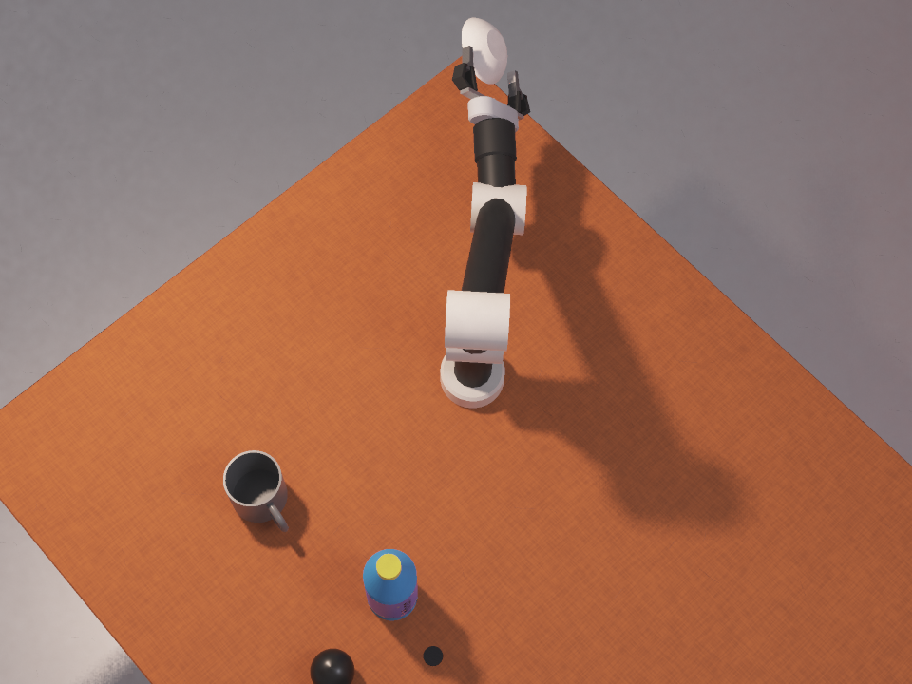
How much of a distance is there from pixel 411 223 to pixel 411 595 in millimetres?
579

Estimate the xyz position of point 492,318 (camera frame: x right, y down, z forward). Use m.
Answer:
(0.043, -0.027, 1.573)

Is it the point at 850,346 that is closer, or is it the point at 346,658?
the point at 346,658

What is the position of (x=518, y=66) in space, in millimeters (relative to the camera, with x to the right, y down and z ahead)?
(147, -652, 3196)

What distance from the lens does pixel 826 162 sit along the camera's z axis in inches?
122.31

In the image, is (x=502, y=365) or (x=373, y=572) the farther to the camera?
(x=502, y=365)

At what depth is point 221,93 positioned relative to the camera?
3.153 metres

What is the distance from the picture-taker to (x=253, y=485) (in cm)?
183.4

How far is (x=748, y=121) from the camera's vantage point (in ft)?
10.325

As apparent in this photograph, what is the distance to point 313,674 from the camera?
1.699 meters

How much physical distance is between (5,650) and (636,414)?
145.4 centimetres

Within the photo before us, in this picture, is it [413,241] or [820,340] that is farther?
[820,340]

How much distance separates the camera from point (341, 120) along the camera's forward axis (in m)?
3.130

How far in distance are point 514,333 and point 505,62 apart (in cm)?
39.1

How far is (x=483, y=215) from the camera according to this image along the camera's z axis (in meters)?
1.806

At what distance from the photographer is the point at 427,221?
6.562 ft

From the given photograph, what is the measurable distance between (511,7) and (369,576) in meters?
1.952
